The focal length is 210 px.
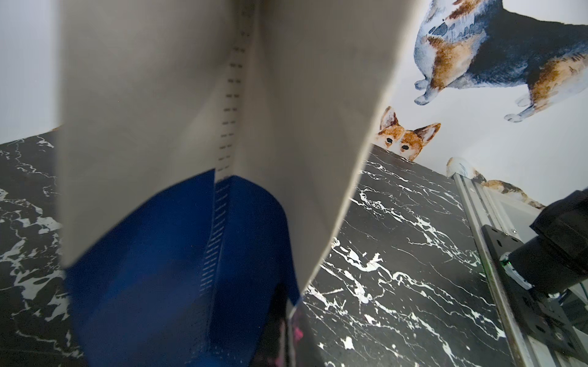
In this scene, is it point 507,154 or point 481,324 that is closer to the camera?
point 481,324

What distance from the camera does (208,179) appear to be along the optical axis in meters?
0.083

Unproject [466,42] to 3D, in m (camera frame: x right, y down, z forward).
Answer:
(0.398, -0.285, 0.456)

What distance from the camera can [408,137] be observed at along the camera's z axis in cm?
59.4

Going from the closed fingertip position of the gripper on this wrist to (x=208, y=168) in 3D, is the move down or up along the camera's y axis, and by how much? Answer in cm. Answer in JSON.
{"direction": "up", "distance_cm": 5.4}

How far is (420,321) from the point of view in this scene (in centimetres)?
24.6

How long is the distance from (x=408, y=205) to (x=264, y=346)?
1.413 feet

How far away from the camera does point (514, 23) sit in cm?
41.4

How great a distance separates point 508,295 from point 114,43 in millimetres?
487

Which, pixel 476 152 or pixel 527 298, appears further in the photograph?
pixel 476 152

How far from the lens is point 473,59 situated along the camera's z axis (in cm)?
46.3

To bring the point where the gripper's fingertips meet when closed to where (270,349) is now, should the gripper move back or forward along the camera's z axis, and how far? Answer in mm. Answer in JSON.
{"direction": "back", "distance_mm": 35}

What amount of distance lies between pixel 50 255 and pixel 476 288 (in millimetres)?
527

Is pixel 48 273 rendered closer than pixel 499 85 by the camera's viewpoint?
Yes

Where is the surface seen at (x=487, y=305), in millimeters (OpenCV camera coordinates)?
(280, 166, 287)

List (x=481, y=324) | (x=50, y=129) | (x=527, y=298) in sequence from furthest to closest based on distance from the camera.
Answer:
(x=50, y=129) > (x=527, y=298) > (x=481, y=324)

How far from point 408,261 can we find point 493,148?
441 millimetres

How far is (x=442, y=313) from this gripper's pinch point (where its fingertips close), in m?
0.279

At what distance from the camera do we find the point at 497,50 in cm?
44.0

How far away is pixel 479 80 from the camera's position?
0.473 m

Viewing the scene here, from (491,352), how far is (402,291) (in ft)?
0.349

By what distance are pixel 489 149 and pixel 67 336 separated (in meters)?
0.800

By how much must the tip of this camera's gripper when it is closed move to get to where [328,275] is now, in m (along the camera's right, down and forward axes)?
(0.051, 0.063, 0.162)

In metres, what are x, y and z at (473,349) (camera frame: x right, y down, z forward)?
(0.215, 0.185, 0.238)

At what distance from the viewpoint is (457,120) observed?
0.525 metres

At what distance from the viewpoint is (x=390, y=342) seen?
0.221 meters

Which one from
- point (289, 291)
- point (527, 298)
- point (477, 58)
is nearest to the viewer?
point (289, 291)
